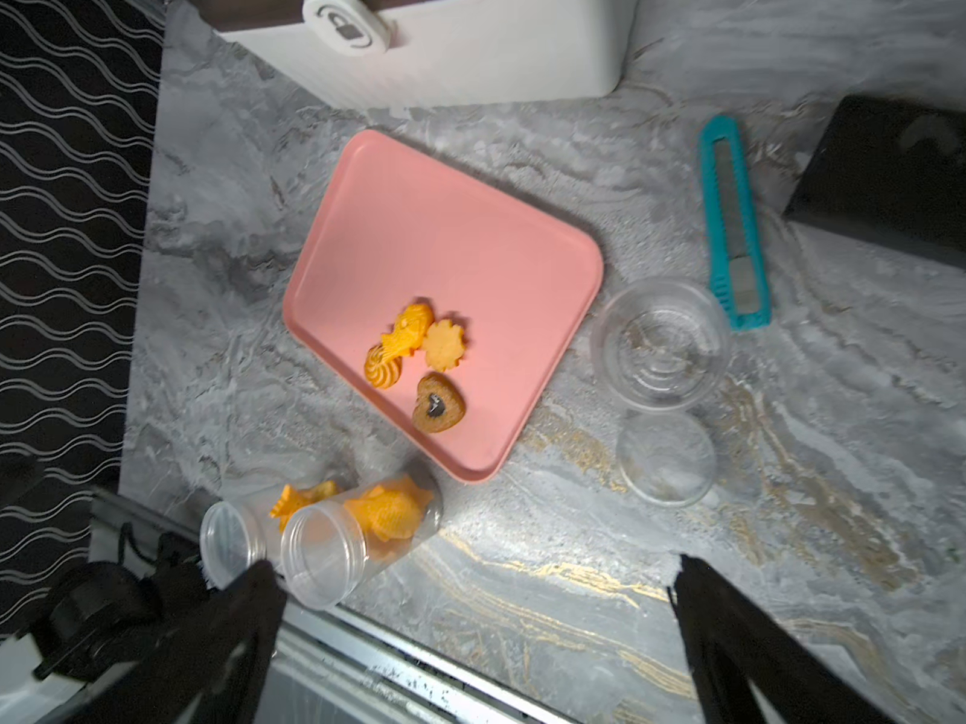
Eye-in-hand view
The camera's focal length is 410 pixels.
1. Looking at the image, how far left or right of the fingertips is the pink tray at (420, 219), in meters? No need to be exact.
0.06 meters left.
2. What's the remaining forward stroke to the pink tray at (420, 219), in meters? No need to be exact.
Around 0.35 meters.
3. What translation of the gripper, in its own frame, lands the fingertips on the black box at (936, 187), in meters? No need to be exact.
0.25 meters right, 0.06 meters up, 0.18 meters forward.
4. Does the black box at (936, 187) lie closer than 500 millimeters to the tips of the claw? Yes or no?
Yes.
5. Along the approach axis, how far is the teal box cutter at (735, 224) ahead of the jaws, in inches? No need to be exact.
Around 9 inches.
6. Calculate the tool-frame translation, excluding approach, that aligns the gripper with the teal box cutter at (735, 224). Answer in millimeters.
172 millimeters right, 38 millimeters up.
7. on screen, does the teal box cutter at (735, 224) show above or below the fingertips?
Above.
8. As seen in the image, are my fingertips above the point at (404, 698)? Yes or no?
Yes.
